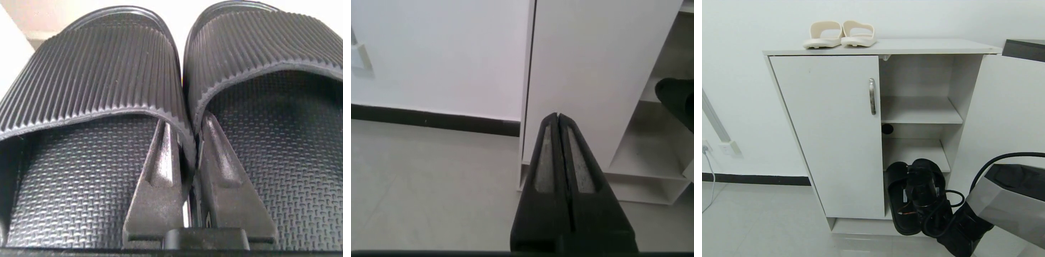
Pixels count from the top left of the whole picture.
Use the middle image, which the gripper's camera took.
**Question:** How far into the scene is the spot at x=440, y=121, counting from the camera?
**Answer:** 28.6 inches

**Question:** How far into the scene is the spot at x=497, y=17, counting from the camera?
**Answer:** 21.8 inches

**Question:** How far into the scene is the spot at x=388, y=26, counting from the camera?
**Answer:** 23.2 inches

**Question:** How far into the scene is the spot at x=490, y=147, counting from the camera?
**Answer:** 27.5 inches

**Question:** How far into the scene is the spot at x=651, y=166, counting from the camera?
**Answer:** 21.7 inches

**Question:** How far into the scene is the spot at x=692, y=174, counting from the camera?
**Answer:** 19.8 inches

